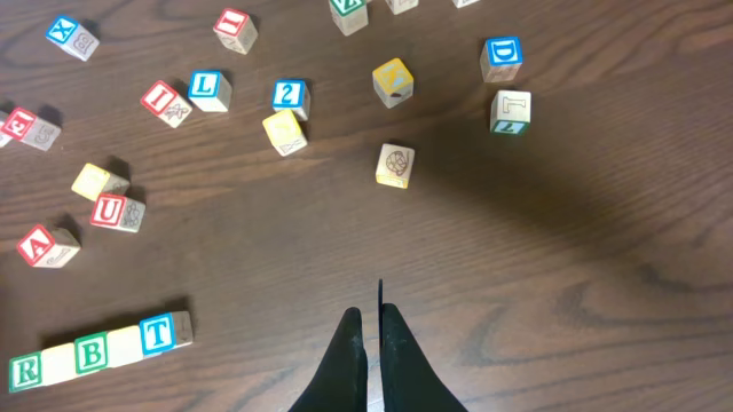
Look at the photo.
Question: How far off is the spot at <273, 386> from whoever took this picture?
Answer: Close to 13.1 inches.

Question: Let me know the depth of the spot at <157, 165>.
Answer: Roughly 15.3 inches from the viewpoint.

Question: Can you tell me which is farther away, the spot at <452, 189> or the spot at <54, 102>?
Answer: I'd go with the spot at <54, 102>.

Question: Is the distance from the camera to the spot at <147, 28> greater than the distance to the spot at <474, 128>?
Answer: yes

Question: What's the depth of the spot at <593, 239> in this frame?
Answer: Around 13.4 inches.

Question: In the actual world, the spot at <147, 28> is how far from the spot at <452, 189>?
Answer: My estimate is 15.6 inches.

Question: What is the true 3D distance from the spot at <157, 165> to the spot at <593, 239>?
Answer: Close to 17.2 inches.

